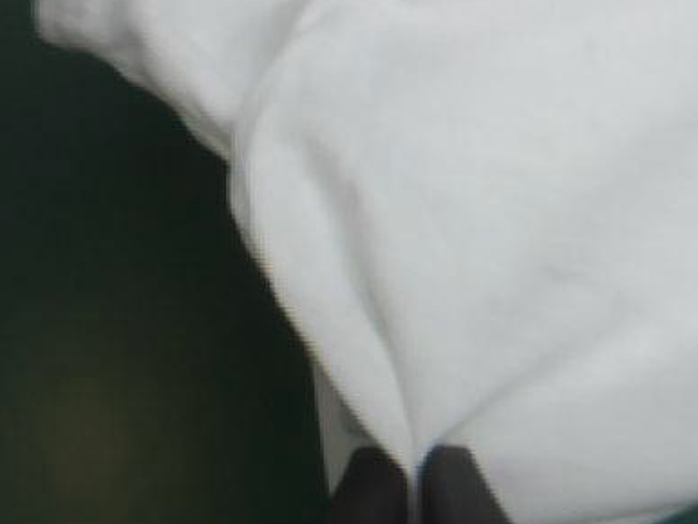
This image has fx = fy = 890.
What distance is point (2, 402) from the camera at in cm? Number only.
23.5
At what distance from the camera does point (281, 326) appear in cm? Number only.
22.7
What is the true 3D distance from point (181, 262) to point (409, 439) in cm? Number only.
11.9
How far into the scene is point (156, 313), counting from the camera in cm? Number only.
22.9
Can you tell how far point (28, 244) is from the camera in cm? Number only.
23.1
